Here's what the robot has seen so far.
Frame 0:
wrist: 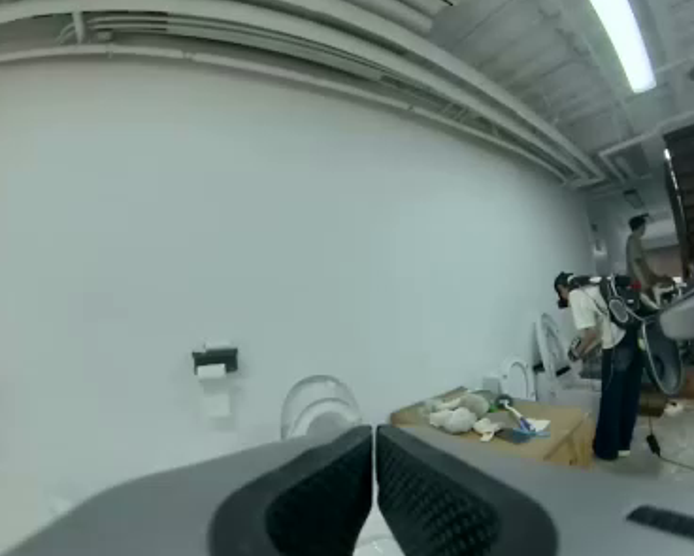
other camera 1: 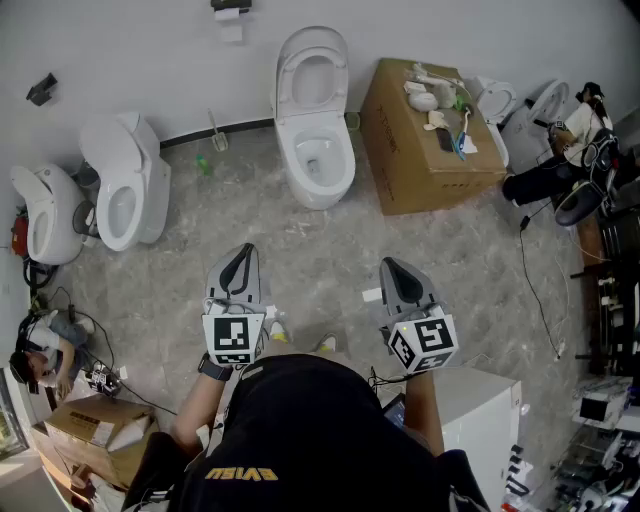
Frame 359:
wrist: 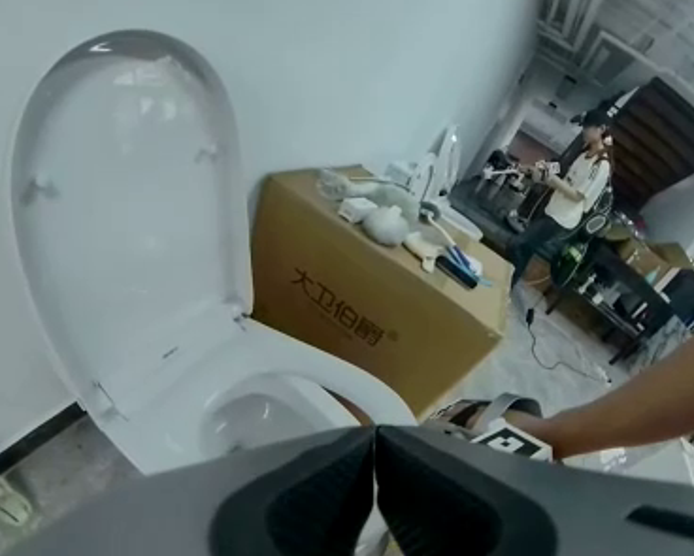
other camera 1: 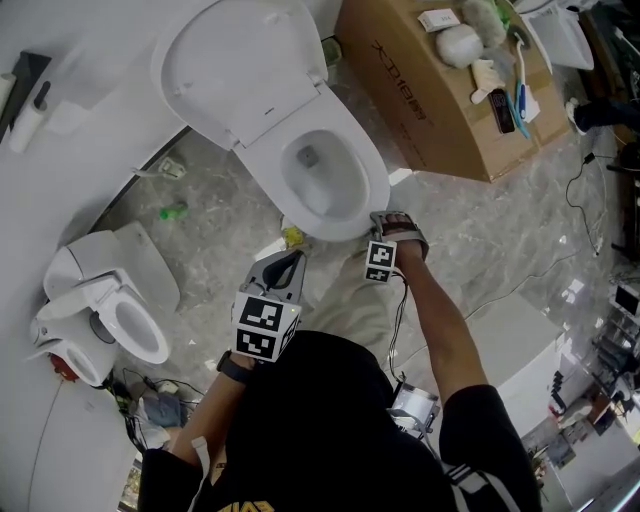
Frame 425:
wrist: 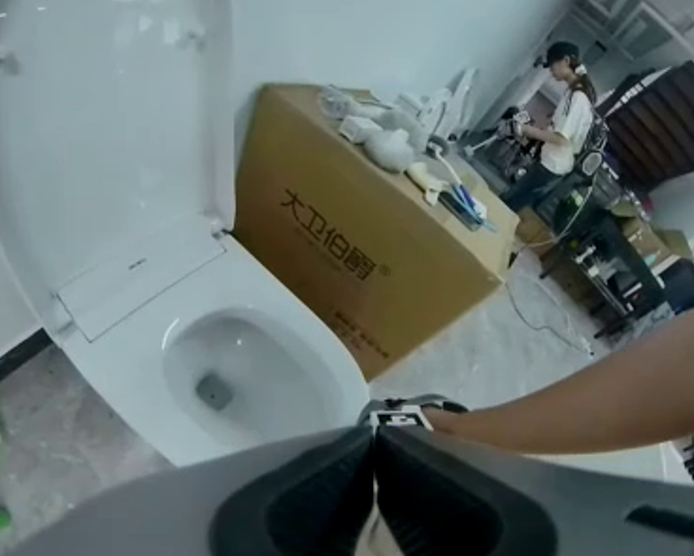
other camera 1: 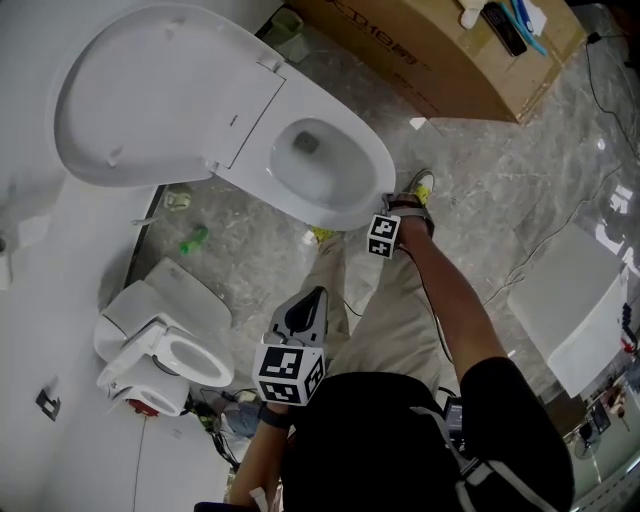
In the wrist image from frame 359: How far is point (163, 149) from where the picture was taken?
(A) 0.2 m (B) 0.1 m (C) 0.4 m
(C)
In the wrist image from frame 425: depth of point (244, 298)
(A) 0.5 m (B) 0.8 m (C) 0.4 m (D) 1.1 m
(A)
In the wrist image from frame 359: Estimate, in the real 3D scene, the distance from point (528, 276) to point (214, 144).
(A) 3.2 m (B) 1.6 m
(A)
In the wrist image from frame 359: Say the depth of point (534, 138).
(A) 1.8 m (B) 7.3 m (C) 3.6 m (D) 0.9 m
(C)
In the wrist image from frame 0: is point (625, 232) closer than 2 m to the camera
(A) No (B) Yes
(A)
